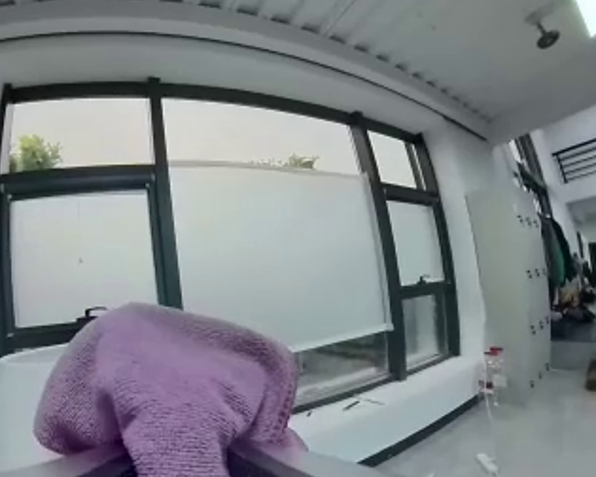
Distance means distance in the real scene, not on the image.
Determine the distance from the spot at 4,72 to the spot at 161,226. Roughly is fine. 1.4 metres or so.
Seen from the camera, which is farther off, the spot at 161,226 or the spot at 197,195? The spot at 197,195 is the more distant one.
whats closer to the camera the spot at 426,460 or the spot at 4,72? The spot at 4,72 is in front.
